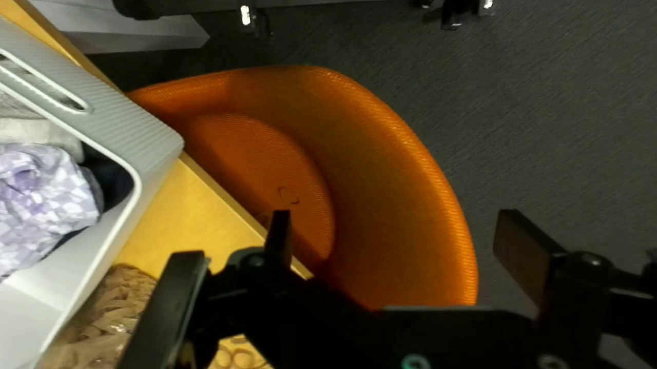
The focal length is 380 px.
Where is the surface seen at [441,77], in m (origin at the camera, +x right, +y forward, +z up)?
(0.360, 1.195, 0.343)

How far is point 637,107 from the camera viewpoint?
3.958ft

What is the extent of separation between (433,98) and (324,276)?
0.690 meters

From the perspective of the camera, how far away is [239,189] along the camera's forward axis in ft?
2.778

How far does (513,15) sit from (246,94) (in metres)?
0.961

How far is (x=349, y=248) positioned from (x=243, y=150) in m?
0.315

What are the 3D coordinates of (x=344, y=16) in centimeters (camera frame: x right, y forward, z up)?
(5.2, 114.0, 51.2)

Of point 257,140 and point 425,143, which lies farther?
point 425,143

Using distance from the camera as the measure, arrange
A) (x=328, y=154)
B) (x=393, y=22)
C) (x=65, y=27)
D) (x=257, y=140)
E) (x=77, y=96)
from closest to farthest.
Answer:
(x=77, y=96) → (x=65, y=27) → (x=328, y=154) → (x=257, y=140) → (x=393, y=22)

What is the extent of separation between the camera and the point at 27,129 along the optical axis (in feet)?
1.209

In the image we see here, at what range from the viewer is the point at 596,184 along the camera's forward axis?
1.304 meters

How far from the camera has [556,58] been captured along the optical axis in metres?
1.163

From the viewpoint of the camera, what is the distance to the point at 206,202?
53.1 centimetres

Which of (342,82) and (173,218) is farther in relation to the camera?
(173,218)

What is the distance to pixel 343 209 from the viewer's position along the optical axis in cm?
80.0

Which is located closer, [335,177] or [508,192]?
[335,177]

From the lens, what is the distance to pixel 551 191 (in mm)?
1321

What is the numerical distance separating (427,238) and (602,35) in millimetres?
1054

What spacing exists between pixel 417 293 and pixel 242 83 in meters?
0.418

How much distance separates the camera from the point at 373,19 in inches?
44.86

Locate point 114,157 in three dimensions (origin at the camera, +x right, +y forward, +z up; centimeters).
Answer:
(-19.2, 33.9, 2.5)

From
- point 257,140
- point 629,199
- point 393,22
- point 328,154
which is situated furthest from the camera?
point 629,199

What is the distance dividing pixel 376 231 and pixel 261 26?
398 millimetres
